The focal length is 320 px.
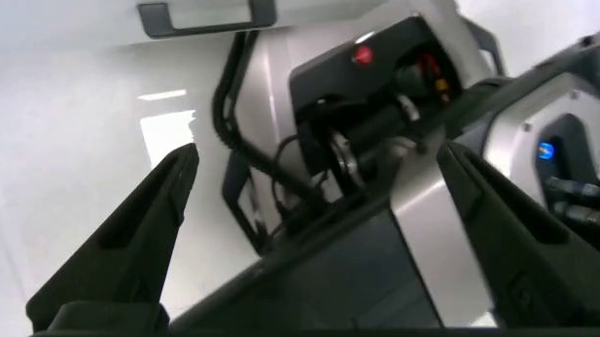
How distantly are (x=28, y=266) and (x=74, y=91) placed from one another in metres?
0.35

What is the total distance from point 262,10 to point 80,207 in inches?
22.17

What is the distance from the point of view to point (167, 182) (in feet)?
0.34

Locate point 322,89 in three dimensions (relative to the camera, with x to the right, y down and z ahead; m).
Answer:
(0.034, -0.120, 0.495)

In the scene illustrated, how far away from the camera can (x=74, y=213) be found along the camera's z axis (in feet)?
1.99

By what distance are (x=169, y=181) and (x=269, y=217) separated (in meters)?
0.42

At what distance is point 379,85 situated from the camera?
51.3cm

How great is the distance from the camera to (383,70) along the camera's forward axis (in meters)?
0.51

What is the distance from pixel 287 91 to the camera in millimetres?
489

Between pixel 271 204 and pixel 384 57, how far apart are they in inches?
11.52

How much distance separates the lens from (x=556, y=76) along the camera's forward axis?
0.960ft

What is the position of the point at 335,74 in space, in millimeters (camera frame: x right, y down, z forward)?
(53, -144, 495)

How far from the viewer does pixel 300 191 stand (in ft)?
1.60

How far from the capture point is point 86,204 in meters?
0.61

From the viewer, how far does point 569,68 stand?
11.59 inches

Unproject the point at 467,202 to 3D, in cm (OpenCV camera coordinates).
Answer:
(5.6, 1.2, 10.7)

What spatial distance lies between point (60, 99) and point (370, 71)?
0.53m
